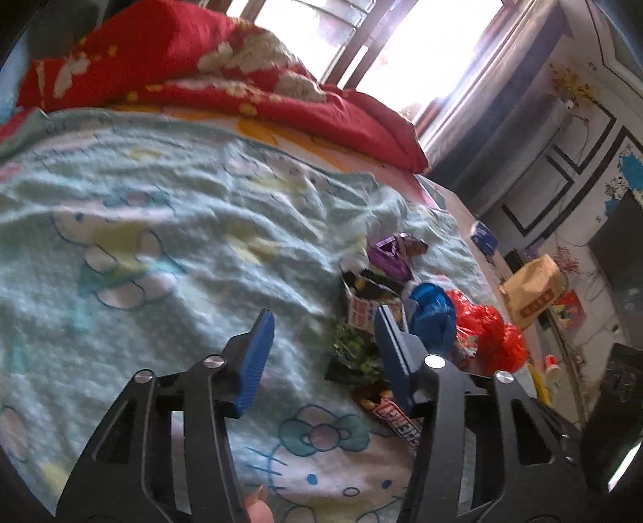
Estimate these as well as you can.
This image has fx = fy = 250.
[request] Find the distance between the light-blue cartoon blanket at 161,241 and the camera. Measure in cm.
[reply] roughly 12.7 centimeters
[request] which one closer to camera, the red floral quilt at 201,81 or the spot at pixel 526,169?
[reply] the red floral quilt at 201,81
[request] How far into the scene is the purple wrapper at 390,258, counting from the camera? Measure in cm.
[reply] roughly 21.0 centimeters
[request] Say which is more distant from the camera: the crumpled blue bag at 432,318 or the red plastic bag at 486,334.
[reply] the red plastic bag
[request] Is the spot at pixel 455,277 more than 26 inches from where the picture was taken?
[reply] no
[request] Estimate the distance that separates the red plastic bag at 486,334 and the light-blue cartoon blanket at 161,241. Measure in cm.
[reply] roughly 27.8 centimeters
